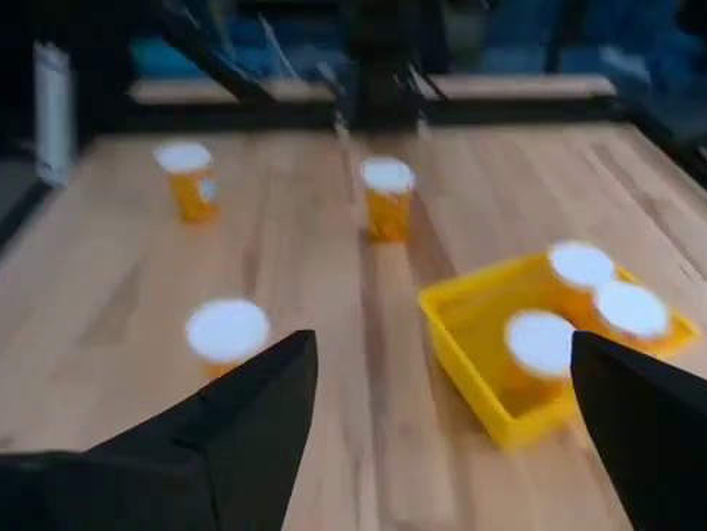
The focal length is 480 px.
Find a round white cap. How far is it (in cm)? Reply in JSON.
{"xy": [631, 309], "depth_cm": 29.9}
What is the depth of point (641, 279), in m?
0.429
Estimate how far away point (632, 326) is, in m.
0.289
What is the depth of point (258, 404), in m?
0.073
